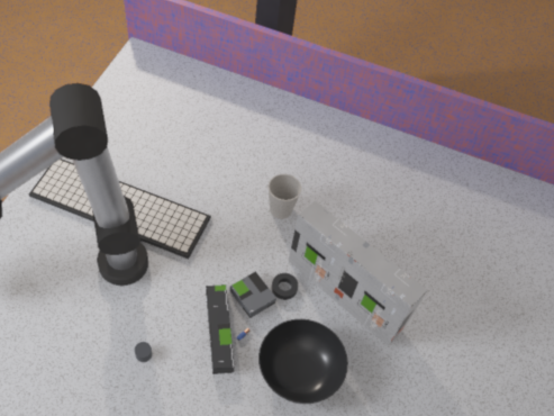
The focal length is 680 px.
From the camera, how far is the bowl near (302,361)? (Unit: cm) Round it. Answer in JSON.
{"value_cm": 147}
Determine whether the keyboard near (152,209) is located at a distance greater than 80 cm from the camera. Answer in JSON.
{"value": true}
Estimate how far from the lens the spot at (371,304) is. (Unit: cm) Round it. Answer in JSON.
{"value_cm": 146}
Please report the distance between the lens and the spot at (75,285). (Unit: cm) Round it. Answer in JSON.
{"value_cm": 153}
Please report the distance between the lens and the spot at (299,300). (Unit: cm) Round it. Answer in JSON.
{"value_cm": 156}
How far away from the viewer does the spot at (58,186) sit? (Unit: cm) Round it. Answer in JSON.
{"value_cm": 166}
